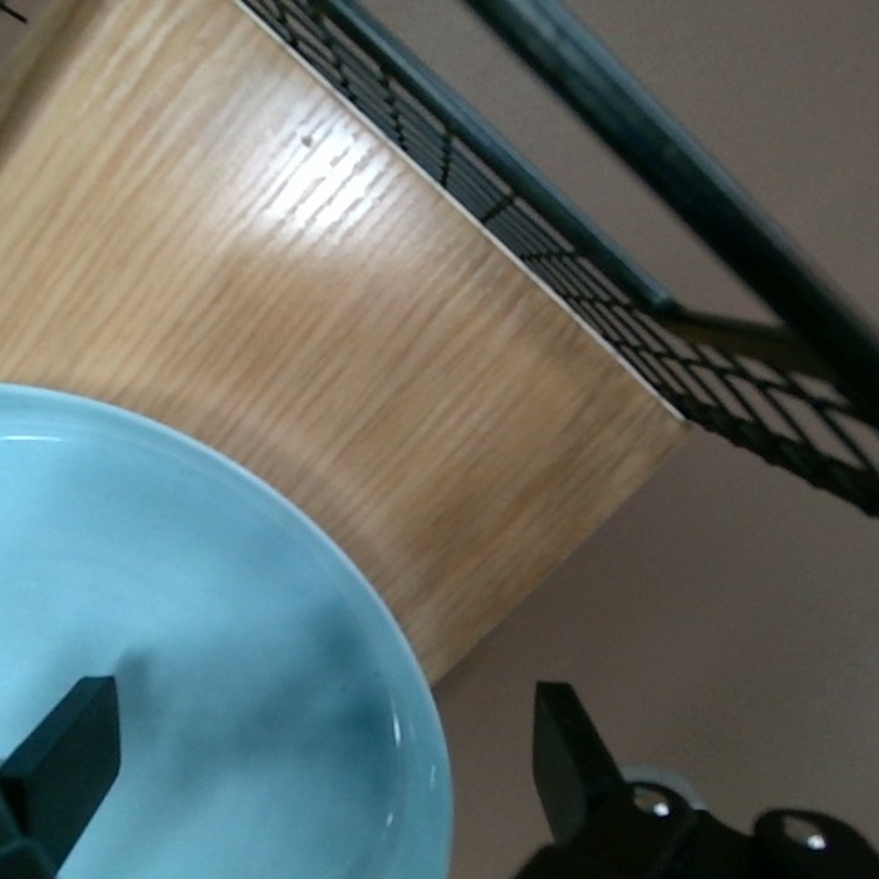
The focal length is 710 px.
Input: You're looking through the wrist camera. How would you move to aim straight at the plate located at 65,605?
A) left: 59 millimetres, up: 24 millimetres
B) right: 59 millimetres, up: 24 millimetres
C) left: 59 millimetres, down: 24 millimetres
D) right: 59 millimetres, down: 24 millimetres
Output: A
